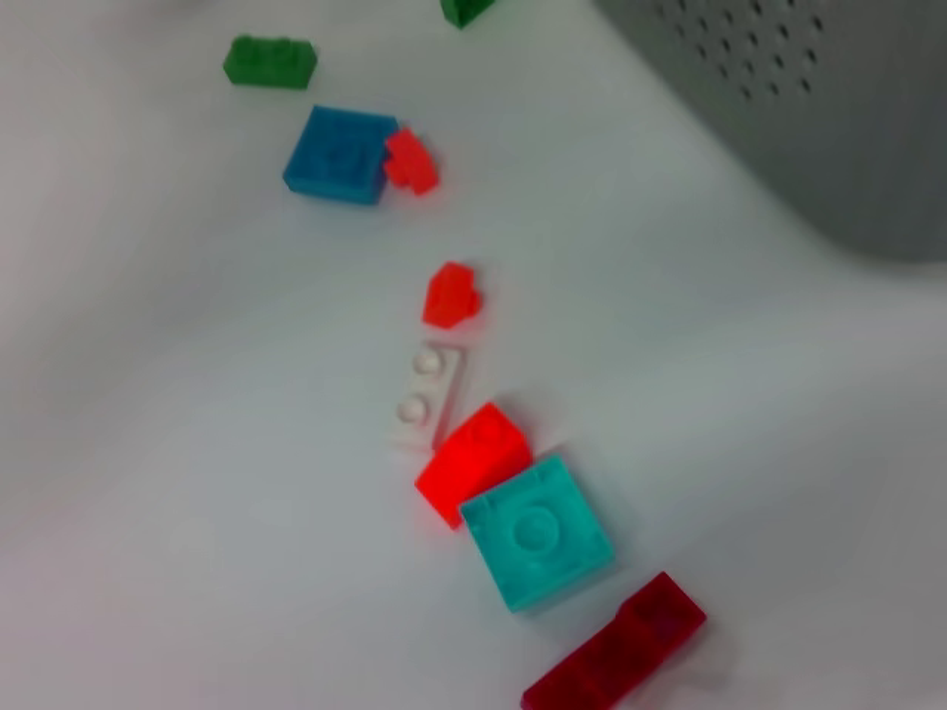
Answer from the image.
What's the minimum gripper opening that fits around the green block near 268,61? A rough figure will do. 0.02m
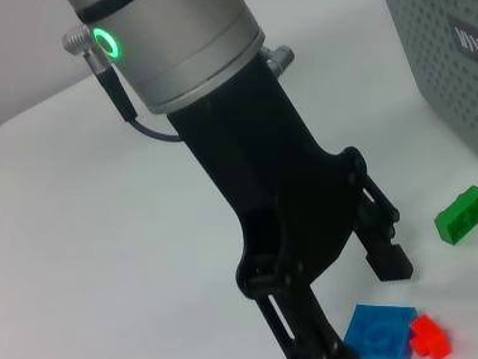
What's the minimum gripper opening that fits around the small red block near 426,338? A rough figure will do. 0.02m
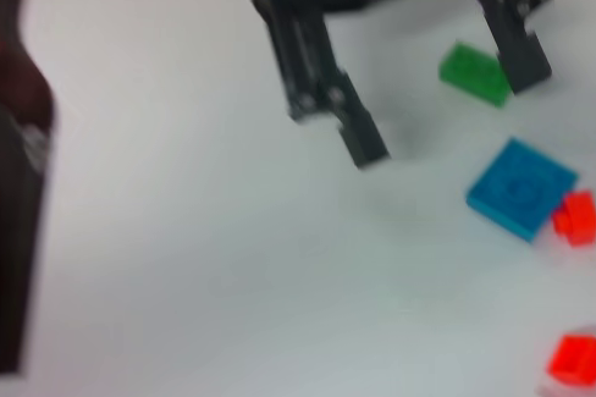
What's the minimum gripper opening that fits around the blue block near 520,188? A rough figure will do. 0.03m
